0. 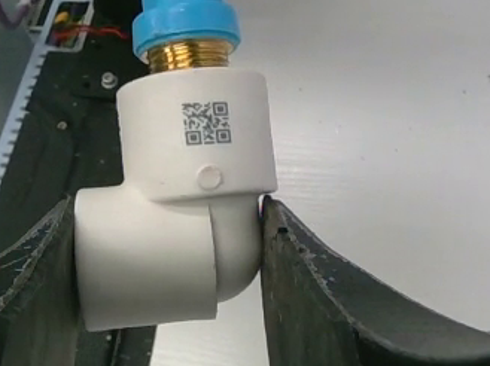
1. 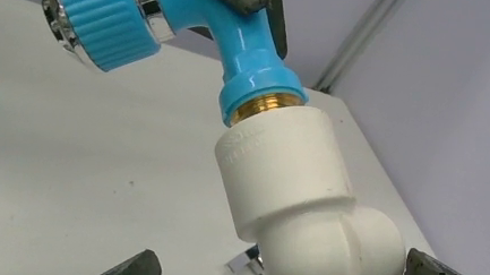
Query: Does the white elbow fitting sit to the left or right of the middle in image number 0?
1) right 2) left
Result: 2
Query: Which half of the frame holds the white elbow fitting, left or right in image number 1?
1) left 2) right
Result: 2
